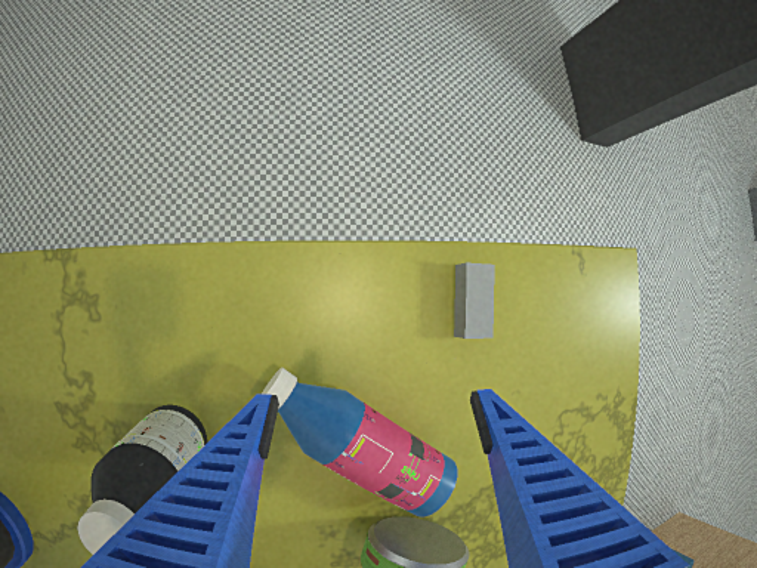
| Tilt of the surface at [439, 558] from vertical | 2 deg |
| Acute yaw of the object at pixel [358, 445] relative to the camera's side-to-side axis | 37 deg |
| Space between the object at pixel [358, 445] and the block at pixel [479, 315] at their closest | 0.087 meters |
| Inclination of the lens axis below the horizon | 75 deg |
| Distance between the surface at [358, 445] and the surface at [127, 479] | 0.148 meters |
